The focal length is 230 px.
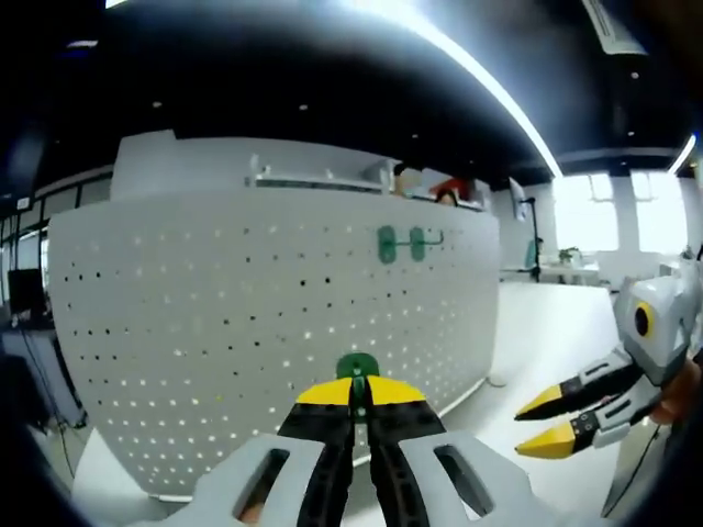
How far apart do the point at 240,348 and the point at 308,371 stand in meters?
0.075

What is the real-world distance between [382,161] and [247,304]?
3240mm

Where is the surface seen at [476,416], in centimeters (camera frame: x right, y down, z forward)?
(22.6, 27.6, 32.7)

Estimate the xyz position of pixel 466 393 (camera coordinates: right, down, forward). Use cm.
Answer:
(23.3, 26.2, 39.8)

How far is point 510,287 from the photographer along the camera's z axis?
1.443m

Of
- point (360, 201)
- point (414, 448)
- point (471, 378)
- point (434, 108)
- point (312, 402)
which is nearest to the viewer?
point (414, 448)

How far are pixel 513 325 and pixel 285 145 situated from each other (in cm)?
307.5

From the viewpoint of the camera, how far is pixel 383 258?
0.875ft

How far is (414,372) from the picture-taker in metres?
0.305

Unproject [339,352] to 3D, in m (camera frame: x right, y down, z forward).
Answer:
(-0.016, 0.091, 0.241)

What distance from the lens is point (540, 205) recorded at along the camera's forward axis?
3.458 metres

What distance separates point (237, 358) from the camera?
0.606 feet

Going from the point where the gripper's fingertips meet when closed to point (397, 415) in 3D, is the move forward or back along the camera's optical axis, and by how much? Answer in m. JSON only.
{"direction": "back", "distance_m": 0.057}

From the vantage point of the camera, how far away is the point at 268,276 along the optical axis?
20.0cm

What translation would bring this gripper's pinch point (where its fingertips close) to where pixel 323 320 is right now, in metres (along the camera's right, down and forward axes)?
(-0.029, 0.002, 0.105)

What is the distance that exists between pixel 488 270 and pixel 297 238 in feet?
1.219

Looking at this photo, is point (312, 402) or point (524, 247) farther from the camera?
point (524, 247)

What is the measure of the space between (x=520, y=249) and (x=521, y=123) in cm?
242.5

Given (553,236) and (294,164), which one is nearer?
(294,164)

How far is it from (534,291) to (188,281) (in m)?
1.712

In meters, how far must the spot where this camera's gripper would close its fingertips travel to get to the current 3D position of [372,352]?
0.150

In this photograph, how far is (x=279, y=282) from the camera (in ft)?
0.675

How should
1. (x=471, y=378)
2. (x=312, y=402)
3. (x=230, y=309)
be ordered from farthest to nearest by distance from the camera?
(x=471, y=378)
(x=230, y=309)
(x=312, y=402)

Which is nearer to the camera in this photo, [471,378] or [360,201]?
[360,201]

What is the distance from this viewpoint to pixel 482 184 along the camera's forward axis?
13.360ft

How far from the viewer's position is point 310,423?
64 mm

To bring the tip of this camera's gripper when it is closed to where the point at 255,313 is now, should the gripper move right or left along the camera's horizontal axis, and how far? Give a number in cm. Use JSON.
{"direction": "left", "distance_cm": 8.7}
